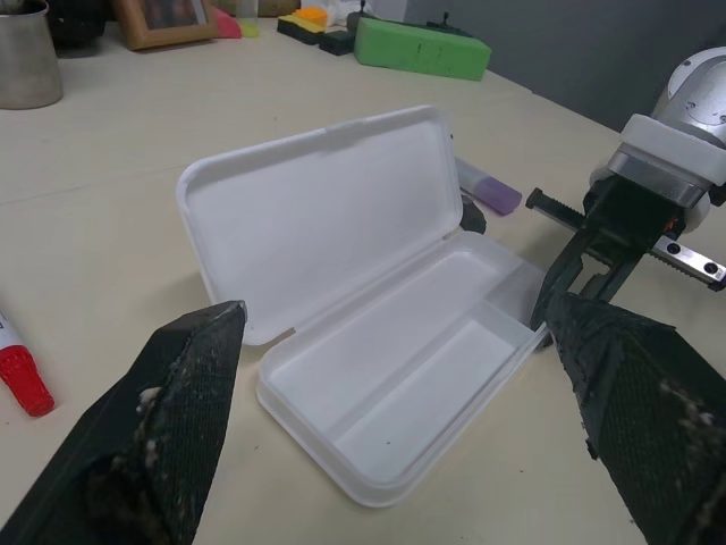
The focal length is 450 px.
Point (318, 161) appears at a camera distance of 22.4 cm.
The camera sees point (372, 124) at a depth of 24.5 cm.
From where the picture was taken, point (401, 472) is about 19.2 cm away.
